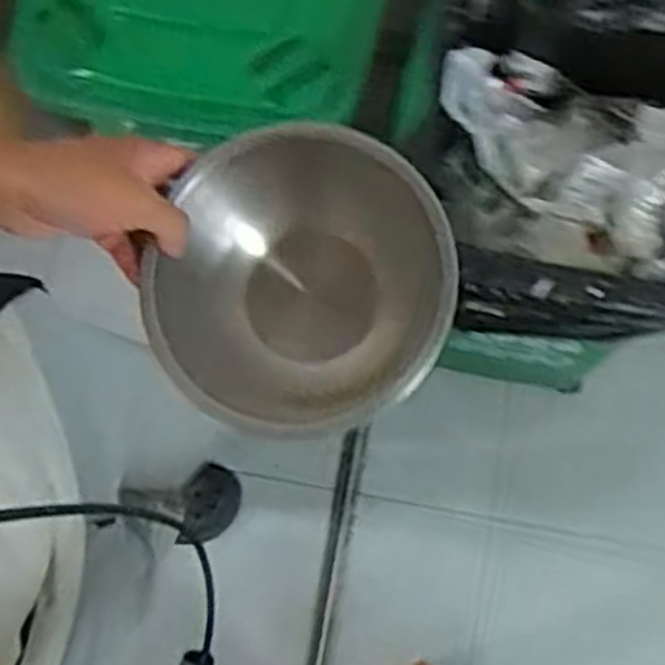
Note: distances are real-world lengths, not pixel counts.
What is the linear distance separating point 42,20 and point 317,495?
0.867 metres

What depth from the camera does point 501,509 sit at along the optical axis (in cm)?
162.5

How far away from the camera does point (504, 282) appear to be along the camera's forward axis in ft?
3.522

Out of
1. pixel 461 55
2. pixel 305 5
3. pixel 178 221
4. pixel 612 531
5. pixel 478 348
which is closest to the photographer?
pixel 178 221

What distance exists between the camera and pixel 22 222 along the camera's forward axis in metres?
0.568

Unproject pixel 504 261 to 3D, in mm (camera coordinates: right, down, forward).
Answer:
(194, -80, 1085)

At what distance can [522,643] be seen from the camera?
1566 mm

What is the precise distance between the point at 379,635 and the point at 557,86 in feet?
2.937

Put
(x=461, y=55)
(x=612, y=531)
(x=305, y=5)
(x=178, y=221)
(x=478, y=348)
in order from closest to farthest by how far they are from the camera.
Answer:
1. (x=178, y=221)
2. (x=461, y=55)
3. (x=305, y=5)
4. (x=478, y=348)
5. (x=612, y=531)

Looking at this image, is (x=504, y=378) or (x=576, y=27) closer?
(x=576, y=27)

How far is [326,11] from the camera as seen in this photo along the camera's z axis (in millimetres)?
1305

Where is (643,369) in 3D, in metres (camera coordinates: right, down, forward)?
(0.538, 0.064, 1.658)

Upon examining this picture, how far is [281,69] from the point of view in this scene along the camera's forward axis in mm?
1096

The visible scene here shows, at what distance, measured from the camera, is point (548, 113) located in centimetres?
130.5

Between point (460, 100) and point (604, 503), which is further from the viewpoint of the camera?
point (604, 503)

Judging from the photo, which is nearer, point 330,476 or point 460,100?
point 460,100

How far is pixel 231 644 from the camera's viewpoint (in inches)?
60.19

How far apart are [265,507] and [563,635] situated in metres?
0.529

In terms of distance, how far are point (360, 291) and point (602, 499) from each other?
1092 millimetres

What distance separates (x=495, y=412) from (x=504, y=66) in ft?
2.043

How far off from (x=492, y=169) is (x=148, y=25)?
1.484 feet

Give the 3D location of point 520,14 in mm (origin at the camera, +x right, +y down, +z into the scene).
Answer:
(230, -389, 1169)

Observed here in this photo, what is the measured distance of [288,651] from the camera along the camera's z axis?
60.39 inches
